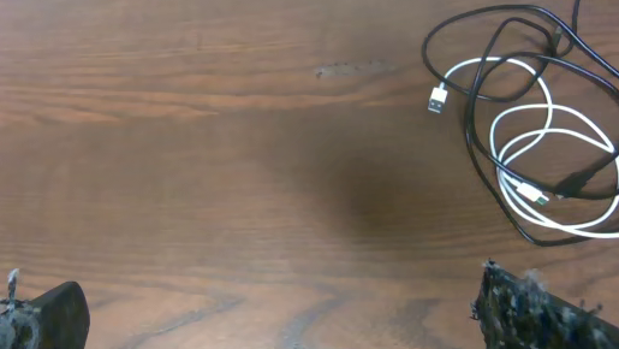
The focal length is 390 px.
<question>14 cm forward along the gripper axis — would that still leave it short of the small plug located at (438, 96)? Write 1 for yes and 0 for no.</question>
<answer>1</answer>
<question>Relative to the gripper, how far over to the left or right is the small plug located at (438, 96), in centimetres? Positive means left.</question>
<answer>-15.7</answer>
